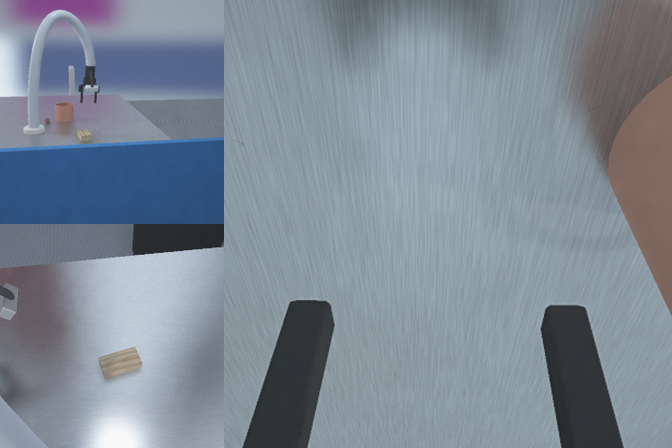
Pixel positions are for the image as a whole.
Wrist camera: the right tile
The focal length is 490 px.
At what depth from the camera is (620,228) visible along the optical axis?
0.802ft

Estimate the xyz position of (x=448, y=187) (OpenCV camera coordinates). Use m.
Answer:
(0.000, -0.016, 0.219)

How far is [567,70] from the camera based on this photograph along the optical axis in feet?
0.599

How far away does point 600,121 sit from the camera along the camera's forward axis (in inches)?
7.86

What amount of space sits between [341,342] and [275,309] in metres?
0.048

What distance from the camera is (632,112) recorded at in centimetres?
19.6

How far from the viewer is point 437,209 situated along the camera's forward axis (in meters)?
0.228

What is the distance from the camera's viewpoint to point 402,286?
266mm

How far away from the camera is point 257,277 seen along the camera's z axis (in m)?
0.254

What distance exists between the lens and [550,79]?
0.185 meters

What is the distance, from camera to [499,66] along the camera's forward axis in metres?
0.180

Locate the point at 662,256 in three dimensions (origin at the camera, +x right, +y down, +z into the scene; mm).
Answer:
(74, 11, 168)

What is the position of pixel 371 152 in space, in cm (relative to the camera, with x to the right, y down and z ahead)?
(-3.2, -3.0, 20.4)
